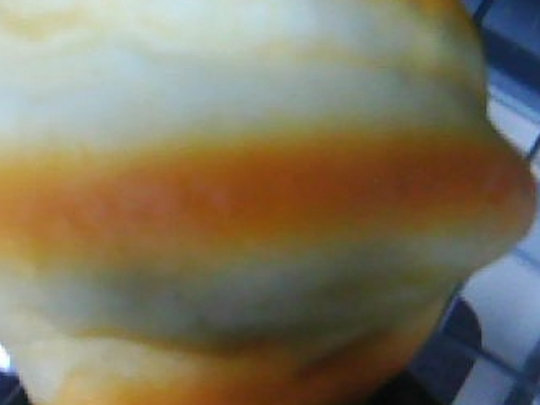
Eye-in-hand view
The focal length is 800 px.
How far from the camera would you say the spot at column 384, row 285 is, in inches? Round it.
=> 3 inches.
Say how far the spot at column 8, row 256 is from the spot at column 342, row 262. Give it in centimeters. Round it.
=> 3 centimeters.
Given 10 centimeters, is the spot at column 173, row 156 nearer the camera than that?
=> Yes.
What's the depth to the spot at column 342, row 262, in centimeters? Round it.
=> 7 centimeters.
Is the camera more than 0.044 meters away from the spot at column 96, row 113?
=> Yes.
